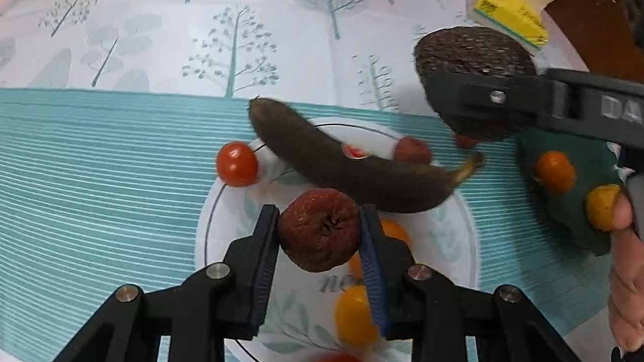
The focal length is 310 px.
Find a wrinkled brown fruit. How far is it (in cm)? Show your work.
Pixel: (319, 227)
Endpoints: (278, 233), (359, 227)
Span in pixels = √((359 − 278)² + (233 − 227)²) = 81 px
Actual span ≈ 2.8 cm
Distance = focal length × actual span / span in pixels = 310 × 2.8 / 81 = 10.7 cm
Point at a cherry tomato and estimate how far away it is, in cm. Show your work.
Pixel: (236, 162)
Endpoints: (237, 141), (237, 186)
Span in pixels = 186 − 141 = 45 px
Actual span ≈ 2.8 cm
Distance = focal length × actual span / span in pixels = 310 × 2.8 / 45 = 19.3 cm
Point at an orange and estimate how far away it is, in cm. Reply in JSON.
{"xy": [355, 326], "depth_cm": 13.9}
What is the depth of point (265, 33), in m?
0.280
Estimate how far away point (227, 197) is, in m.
0.189
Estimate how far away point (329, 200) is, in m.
0.105
